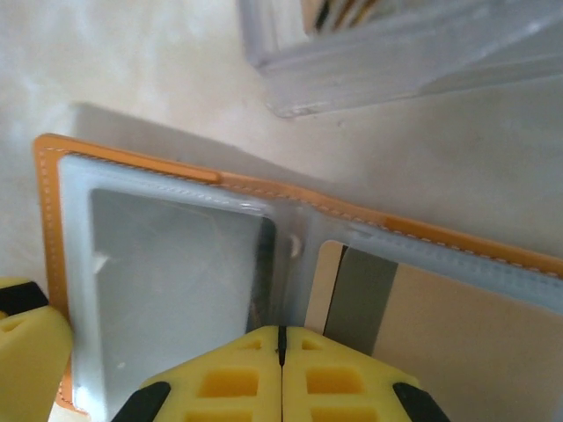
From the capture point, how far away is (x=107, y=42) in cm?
10.2

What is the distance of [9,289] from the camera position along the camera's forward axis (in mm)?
120

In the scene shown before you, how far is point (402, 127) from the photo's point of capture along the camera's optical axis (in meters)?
0.078

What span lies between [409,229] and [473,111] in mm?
29

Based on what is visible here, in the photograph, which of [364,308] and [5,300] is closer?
[364,308]

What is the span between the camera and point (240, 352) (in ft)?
0.247

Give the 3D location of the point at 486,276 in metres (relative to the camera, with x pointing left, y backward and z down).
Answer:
(-0.043, -0.072, 0.013)

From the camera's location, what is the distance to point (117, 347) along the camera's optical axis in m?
0.113

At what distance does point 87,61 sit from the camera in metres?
0.107

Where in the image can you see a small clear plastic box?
(396,44)

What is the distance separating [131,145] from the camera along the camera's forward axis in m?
0.108

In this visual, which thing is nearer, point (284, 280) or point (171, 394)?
point (171, 394)

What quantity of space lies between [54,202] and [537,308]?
0.127 m

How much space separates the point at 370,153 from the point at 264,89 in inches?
1.23

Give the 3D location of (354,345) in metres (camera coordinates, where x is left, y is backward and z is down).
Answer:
(-0.018, -0.084, 0.032)

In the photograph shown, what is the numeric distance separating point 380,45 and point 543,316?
66 millimetres

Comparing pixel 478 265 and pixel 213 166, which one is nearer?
pixel 478 265

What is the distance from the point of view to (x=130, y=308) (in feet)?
0.352
